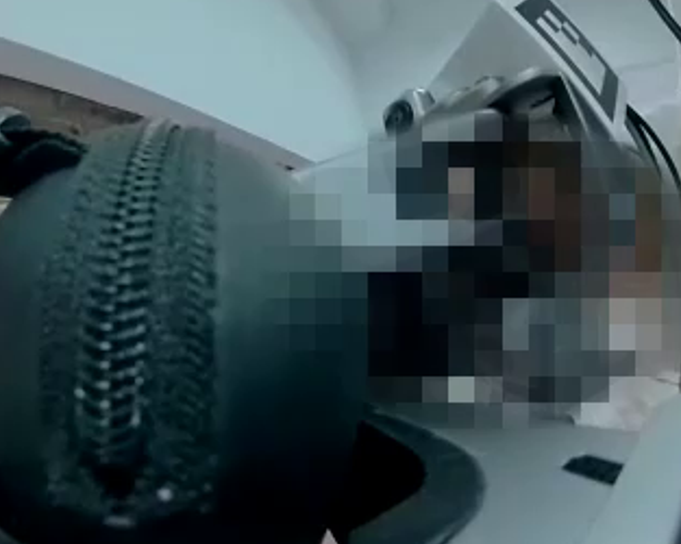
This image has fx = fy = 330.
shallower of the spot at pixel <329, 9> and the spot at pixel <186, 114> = The spot at pixel <186, 114>.
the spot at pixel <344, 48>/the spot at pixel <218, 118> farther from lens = The spot at pixel <344, 48>.
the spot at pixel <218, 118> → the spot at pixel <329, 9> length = 1.974 meters.
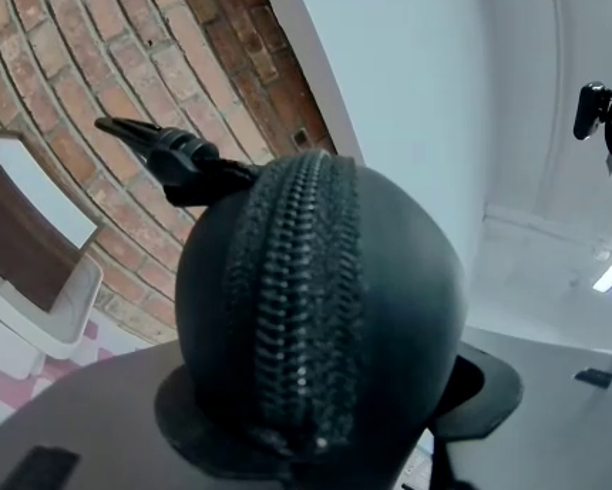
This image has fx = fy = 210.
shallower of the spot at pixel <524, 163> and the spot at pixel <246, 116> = The spot at pixel <246, 116>.
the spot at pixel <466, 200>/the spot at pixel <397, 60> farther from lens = The spot at pixel <466, 200>.
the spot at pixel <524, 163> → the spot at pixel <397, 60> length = 1.556 meters.
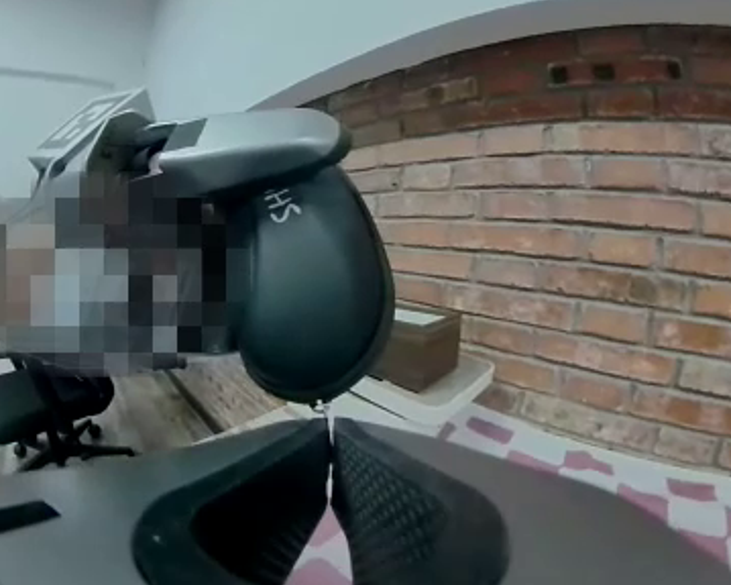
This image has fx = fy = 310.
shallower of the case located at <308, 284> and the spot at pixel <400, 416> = The case located at <308, 284>.
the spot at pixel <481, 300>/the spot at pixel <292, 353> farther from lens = The spot at pixel <481, 300>.
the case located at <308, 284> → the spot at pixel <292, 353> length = 0.026 meters.
